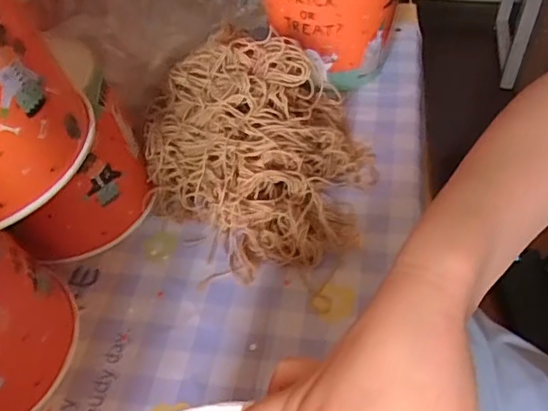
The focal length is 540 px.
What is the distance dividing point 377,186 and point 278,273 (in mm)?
133

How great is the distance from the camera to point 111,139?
0.449 metres

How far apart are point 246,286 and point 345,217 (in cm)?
10.9

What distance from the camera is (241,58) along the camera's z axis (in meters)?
0.502

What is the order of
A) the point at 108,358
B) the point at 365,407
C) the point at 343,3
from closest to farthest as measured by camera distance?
1. the point at 365,407
2. the point at 108,358
3. the point at 343,3

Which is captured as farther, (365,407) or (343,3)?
(343,3)

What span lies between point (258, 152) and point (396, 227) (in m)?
0.138

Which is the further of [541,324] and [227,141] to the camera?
[541,324]

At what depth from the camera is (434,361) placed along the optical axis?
190 mm

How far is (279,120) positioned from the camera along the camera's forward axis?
1.568 feet

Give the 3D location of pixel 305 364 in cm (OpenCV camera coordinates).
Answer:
(1.5, 7.6, 25.6)

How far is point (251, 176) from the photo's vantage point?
1.489 ft

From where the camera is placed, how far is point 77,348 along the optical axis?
16.70 inches

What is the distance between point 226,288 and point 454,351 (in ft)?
0.916

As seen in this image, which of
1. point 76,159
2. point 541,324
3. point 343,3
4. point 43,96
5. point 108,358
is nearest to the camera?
point 43,96

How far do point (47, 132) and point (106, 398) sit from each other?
19.7 cm

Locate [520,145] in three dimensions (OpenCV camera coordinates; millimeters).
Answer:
(118, -29, 252)

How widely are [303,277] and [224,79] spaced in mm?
196

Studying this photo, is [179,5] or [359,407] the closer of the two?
[359,407]

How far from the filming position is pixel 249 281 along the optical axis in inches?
17.78

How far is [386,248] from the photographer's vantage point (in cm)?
46.1

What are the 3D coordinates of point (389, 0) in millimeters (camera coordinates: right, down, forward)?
(117, -208, 544)

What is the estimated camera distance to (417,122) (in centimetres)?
56.9
